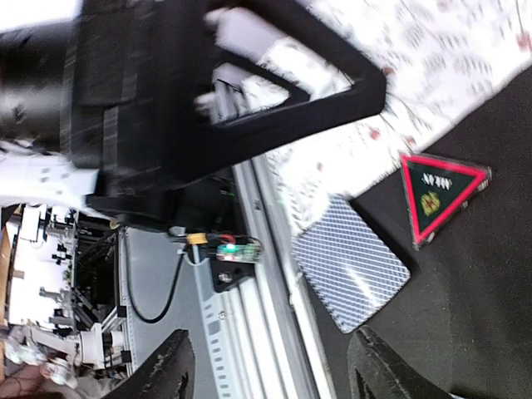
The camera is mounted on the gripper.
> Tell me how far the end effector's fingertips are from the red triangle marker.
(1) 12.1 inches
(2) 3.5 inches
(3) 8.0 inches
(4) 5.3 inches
4
